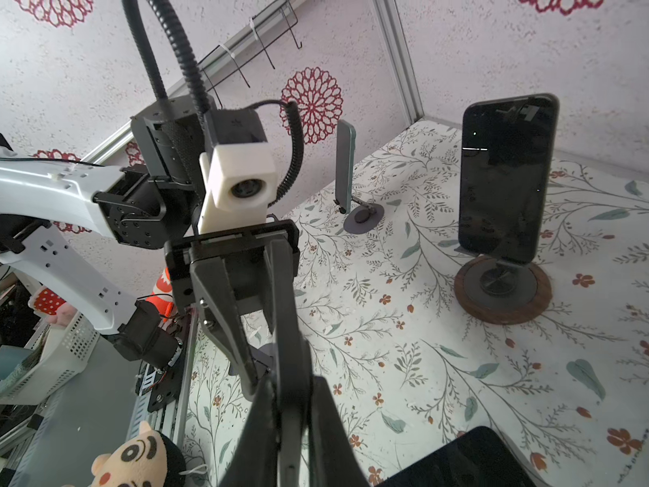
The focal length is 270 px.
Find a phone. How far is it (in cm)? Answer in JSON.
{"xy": [509, 129], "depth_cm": 24.2}
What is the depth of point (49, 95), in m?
0.59
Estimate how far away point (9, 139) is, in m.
0.61
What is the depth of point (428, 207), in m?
0.48
